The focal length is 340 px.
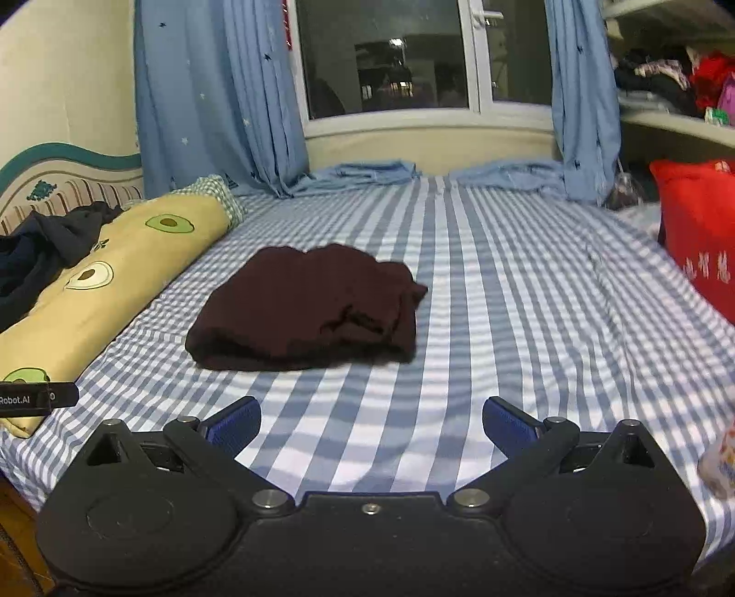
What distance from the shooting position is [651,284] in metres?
0.546

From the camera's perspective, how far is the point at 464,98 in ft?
4.494

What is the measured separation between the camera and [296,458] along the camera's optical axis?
316 millimetres

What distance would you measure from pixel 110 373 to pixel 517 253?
829mm

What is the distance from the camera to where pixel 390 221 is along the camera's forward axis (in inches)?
37.46

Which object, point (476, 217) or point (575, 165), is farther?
point (575, 165)

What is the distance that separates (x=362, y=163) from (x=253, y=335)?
1233 millimetres

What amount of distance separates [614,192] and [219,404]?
1400mm

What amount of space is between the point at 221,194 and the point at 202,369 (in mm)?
814

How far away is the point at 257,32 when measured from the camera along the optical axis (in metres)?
0.984

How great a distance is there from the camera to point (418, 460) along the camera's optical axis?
30.2 cm

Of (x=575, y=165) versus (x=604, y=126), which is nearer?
(x=604, y=126)

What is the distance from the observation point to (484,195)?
114.1 centimetres

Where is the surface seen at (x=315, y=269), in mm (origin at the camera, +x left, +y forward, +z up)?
(98, 564, 79)

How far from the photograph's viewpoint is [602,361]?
38.3 centimetres

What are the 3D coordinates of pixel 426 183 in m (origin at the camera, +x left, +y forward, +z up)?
(-0.217, 1.354, 0.559)

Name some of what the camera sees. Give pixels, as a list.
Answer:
- window (391, 60)
- red bag (698, 239)
- shelf (675, 120)

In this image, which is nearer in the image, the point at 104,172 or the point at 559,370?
the point at 559,370
